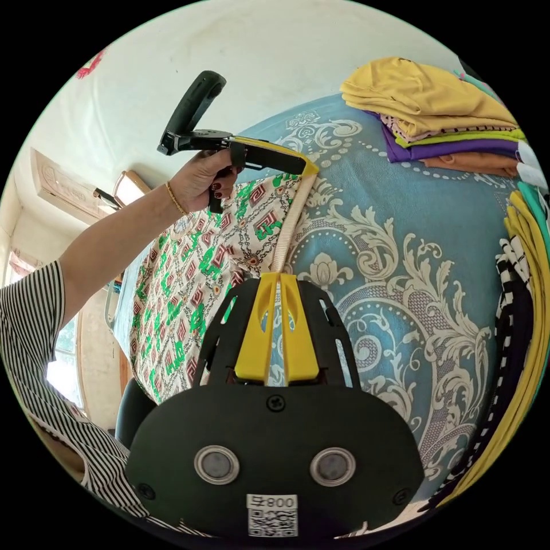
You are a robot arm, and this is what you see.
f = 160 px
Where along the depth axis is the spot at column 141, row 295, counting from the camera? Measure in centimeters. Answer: 50.3
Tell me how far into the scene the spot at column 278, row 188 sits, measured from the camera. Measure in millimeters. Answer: 268
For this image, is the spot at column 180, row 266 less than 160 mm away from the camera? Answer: no
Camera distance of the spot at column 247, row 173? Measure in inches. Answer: 14.3
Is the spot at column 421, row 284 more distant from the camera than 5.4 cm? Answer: yes
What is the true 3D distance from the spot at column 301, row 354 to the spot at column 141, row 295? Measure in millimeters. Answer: 708
